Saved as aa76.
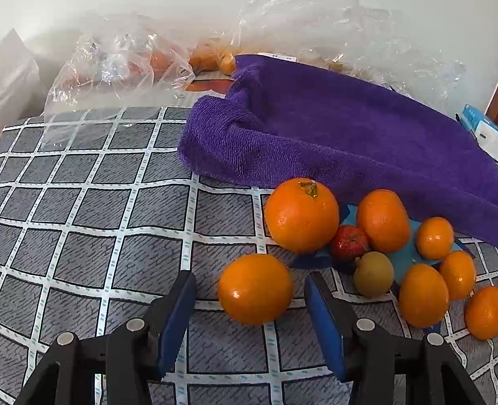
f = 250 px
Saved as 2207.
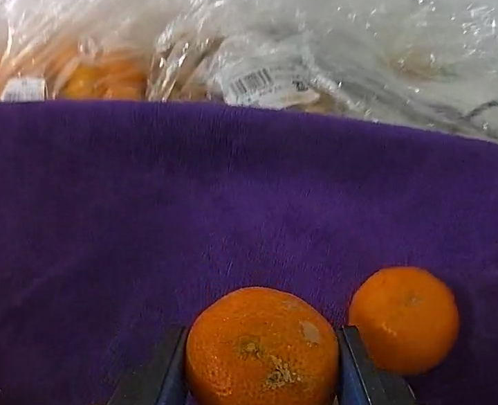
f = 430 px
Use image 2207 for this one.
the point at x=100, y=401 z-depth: 14.1 cm
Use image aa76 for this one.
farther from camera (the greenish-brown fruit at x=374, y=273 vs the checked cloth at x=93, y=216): The checked cloth
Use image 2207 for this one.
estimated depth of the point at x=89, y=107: 22.9 cm
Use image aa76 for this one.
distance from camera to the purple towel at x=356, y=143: 22.3 cm
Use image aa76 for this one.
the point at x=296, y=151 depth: 15.1 cm
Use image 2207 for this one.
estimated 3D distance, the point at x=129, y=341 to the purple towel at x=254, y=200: 8.8 cm
